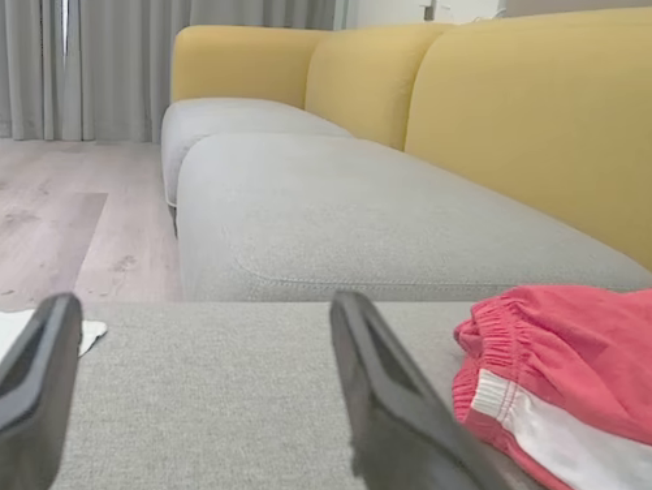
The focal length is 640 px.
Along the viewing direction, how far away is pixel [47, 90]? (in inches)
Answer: Estimated at 136.8in.
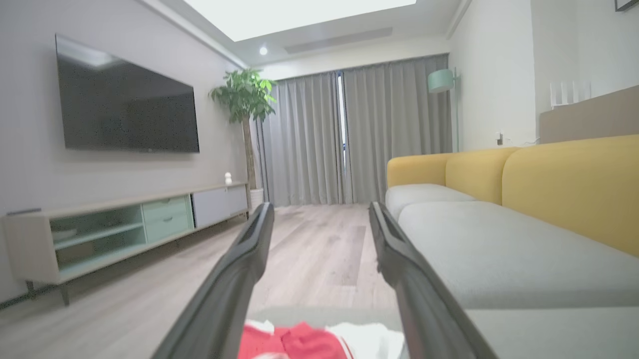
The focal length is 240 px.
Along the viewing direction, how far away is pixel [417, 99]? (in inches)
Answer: Estimated at 138.0in.
